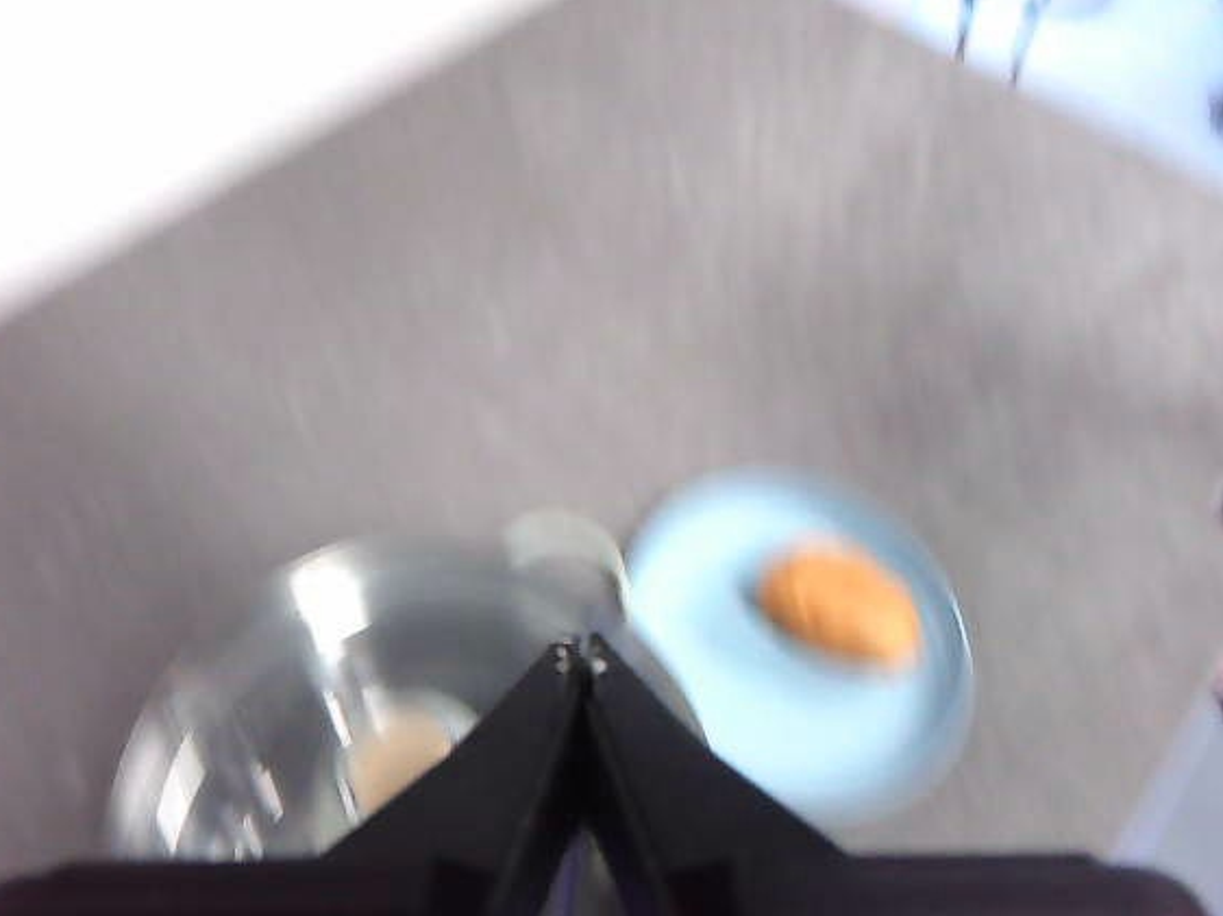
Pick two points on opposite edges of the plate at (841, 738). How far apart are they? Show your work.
Real size ≈ 23.1 cm
Opposite edges: (712, 478), (913, 796)
Size in the image = √((913 − 712)² + (796 − 478)²) = 376 px
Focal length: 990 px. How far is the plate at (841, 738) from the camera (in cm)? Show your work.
Distance from the camera = focal length × real size / size in the image = 990 × 23.1 / 376 = 60.8 cm
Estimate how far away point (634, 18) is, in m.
0.981
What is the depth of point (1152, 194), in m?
0.842
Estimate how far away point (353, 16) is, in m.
0.849
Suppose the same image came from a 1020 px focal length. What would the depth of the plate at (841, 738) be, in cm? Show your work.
Distance from the camera = focal length × real size / size in the image = 1020 × 23.1 / 376 = 62.7 cm
